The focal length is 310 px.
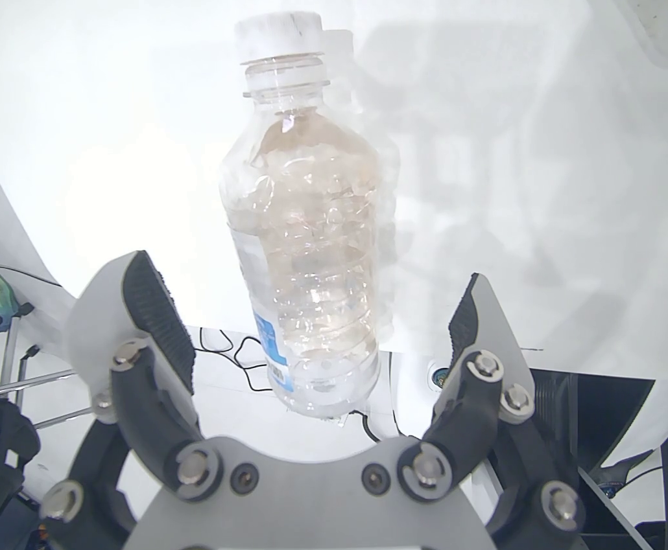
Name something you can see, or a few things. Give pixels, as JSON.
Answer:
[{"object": "clear plastic water bottle", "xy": [307, 252]}]

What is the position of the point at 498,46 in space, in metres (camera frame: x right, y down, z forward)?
(0.065, -0.090, 0.117)

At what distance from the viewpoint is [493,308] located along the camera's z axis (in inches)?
4.29

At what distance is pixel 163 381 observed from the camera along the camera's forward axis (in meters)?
0.077

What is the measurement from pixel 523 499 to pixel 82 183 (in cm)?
26.1

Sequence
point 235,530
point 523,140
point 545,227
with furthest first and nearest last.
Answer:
point 545,227 > point 523,140 > point 235,530

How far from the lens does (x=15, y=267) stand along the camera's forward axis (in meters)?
1.207

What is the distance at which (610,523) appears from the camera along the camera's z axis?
0.603 meters

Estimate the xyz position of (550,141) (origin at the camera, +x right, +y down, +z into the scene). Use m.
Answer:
(0.095, -0.058, 0.134)

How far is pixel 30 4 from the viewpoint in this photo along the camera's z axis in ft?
0.412

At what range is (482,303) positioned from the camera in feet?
0.360

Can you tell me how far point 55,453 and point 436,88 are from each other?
342.9 cm

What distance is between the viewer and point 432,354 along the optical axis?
21.6 cm

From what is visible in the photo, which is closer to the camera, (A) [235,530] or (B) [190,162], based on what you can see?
(A) [235,530]

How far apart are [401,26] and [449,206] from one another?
0.083 m

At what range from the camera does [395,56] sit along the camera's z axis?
124 mm

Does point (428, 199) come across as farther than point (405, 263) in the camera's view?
No

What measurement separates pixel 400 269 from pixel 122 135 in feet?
0.585
